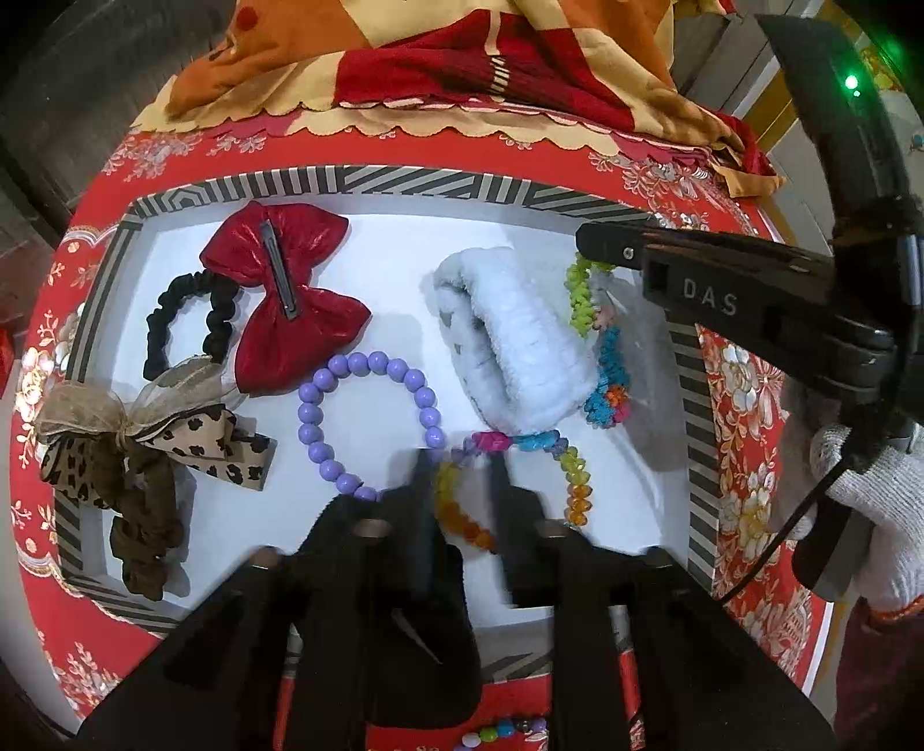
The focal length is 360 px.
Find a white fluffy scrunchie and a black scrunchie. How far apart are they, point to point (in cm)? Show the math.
White fluffy scrunchie: pixel (524, 368), depth ≈ 13.1 cm
Black scrunchie: pixel (203, 282), depth ≈ 14.8 cm
Gap in the image plane ≈ 16.6 cm
Depth gap = 14.8 − 13.1 = 1.7 cm
Straight-line distance = √(gap in the image plane² + depth gap²) = √(16.6² + 1.7²) = 16.7 cm
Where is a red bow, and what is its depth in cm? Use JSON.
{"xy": [280, 350], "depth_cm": 14.4}
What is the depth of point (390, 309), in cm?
17.1
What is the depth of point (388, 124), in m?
0.214
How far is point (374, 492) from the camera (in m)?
0.145
